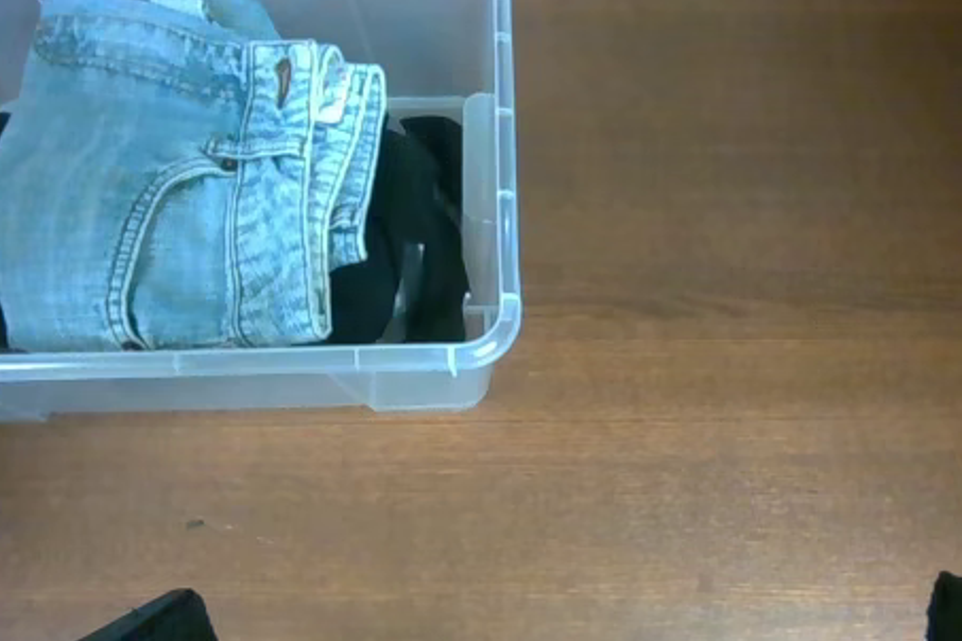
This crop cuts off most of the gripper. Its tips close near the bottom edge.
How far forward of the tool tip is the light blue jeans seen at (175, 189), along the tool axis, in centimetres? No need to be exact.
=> 29 cm
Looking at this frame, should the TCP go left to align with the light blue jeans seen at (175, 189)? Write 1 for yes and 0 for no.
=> 1
